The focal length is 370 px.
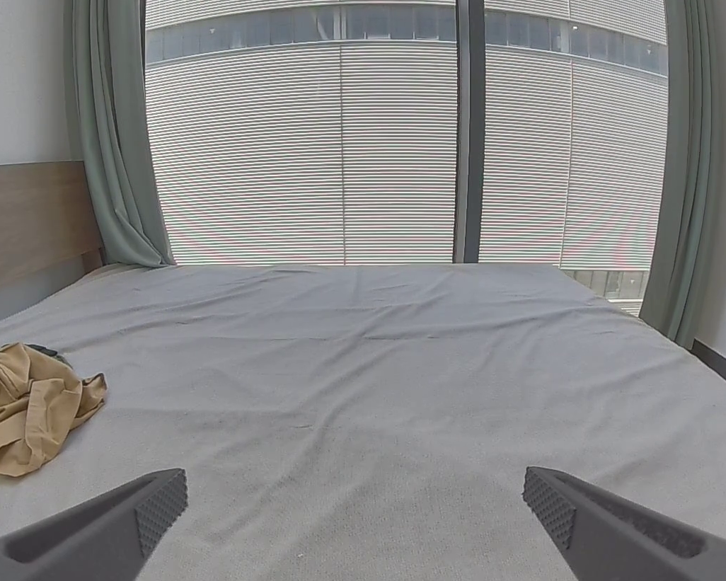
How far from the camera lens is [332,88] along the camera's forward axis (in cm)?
138.5

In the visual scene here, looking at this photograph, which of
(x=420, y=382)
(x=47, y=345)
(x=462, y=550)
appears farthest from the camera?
(x=47, y=345)

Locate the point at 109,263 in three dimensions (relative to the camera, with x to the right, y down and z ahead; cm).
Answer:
(-111.2, -11.8, 141.0)

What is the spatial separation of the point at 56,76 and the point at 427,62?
159.0cm

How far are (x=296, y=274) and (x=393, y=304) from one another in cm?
47.0

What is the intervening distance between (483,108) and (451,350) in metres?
1.020

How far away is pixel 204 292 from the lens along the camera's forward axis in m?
1.121

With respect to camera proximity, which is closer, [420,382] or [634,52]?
[420,382]

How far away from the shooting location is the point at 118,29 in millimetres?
1093

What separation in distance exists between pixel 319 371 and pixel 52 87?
1632 mm

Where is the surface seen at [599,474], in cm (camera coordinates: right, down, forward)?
(30.7, 23.7, 39.6)

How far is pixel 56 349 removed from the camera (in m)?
0.697

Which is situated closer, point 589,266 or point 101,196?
point 101,196

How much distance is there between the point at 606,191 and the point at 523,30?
0.761 meters

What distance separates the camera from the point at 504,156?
137.3cm

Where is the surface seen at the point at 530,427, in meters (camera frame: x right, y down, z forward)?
(0.252, 0.205, 0.507)

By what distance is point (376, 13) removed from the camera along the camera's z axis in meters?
1.301

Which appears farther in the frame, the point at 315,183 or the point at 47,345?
the point at 315,183

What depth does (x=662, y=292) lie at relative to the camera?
1.360 m

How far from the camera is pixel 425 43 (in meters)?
1.345

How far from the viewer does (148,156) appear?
1301 mm

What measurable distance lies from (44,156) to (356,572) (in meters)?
1.722

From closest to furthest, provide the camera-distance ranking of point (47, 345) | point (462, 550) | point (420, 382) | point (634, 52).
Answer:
point (462, 550), point (420, 382), point (47, 345), point (634, 52)
